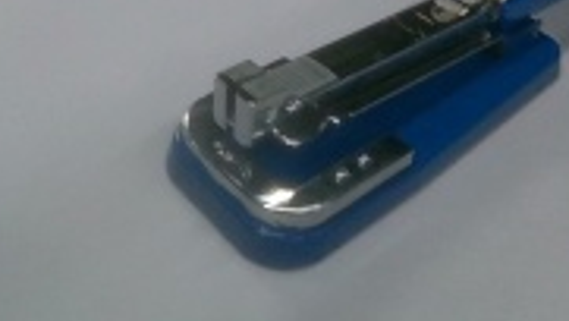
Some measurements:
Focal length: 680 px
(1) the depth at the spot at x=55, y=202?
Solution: Looks like 18.7 cm.
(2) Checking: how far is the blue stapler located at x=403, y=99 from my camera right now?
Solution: Roughly 19.9 cm.
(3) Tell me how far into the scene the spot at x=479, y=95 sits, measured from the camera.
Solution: Estimated at 21.5 cm.
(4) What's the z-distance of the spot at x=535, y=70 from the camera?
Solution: 22.7 cm.
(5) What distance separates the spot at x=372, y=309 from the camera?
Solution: Approximately 17.1 cm.
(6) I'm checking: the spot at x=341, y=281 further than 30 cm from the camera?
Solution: No.
